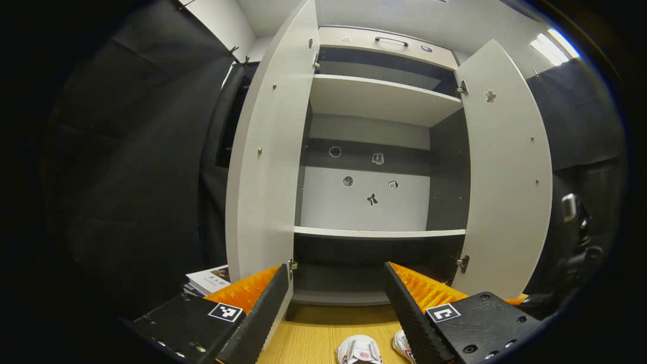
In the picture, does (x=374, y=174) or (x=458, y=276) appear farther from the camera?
(x=374, y=174)

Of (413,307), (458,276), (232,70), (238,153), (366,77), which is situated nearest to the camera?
(413,307)

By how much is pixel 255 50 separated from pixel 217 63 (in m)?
0.913

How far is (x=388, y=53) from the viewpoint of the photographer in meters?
0.459

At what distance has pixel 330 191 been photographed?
68.8 cm

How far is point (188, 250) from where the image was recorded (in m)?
0.632

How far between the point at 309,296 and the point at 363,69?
82.3cm

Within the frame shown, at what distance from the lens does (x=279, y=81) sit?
0.722 feet

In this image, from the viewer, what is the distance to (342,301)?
1.197 feet

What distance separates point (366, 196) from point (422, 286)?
1.936ft

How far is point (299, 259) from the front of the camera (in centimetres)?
63.1

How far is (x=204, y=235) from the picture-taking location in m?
0.751

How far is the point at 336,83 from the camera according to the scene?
482mm

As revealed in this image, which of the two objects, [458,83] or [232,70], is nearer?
[458,83]

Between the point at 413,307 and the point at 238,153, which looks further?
the point at 238,153

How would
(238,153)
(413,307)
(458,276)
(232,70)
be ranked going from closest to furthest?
(413,307) < (238,153) < (458,276) < (232,70)

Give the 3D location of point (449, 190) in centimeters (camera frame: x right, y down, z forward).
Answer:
(40.1, 2.9, 51.7)

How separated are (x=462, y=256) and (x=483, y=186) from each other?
0.221 meters

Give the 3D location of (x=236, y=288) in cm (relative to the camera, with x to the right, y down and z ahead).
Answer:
(-6.0, 8.0, 10.1)

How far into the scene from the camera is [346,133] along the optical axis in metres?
0.692

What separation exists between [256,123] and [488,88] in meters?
0.527

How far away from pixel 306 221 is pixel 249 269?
0.521m

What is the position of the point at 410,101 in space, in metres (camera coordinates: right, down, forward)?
(0.268, -0.290, 0.511)
